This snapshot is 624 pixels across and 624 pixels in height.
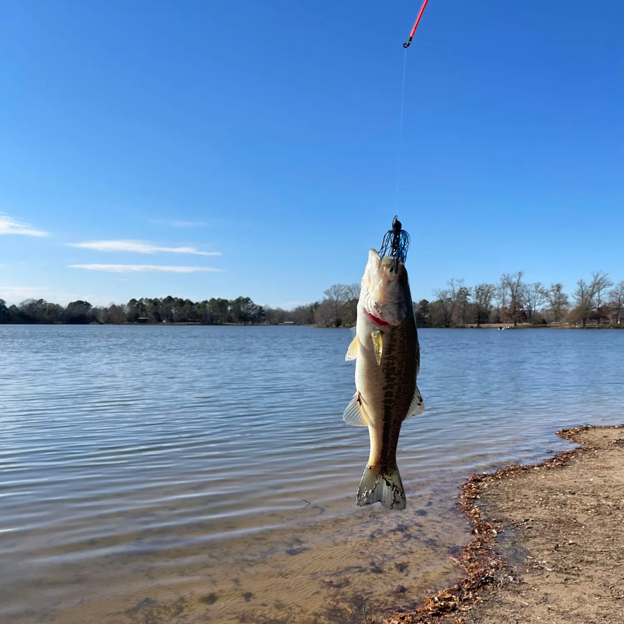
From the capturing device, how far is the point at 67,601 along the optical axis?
243 inches

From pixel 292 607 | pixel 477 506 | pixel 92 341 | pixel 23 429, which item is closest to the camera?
pixel 292 607

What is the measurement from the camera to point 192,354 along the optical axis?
4891cm

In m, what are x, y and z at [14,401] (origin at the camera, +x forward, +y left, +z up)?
(20.00, 11.93, -3.58)

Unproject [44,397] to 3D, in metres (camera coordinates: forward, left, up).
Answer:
(20.83, 11.19, -3.59)

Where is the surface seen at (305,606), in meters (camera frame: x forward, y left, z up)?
(5.97, 0.08, -3.53)

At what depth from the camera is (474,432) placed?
1608 cm

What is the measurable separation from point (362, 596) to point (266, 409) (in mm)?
13338

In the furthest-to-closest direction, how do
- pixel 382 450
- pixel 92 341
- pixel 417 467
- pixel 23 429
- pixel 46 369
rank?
pixel 92 341
pixel 46 369
pixel 23 429
pixel 417 467
pixel 382 450

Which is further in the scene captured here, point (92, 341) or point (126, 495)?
point (92, 341)

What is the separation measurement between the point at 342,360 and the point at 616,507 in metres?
34.1

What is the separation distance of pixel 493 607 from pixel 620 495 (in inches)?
197

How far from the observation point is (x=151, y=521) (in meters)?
8.58

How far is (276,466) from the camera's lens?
1180cm

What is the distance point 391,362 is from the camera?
3.10 m

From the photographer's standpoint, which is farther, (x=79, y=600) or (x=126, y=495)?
(x=126, y=495)

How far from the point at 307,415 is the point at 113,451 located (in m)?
7.29

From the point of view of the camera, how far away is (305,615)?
5.81 metres

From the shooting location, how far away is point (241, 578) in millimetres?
6629

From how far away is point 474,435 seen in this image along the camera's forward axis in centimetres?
1551

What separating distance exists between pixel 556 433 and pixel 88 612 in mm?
14486

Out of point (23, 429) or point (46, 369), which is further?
point (46, 369)

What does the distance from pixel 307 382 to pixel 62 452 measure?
16.2 metres
